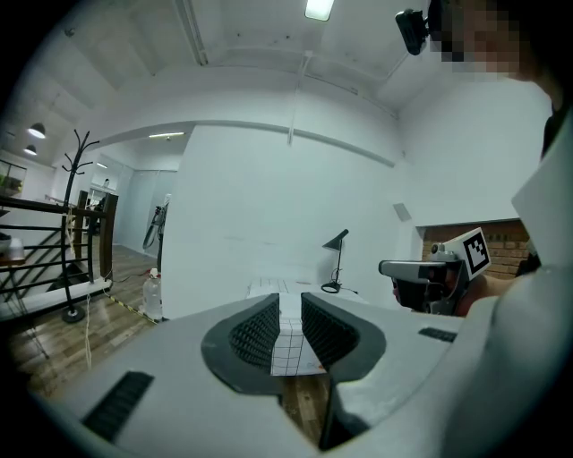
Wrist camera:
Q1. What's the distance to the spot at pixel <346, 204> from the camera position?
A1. 1222 millimetres

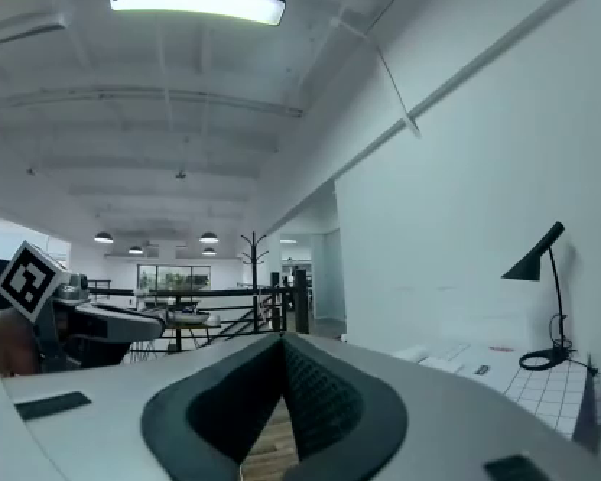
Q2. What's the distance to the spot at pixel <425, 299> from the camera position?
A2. 1242 millimetres

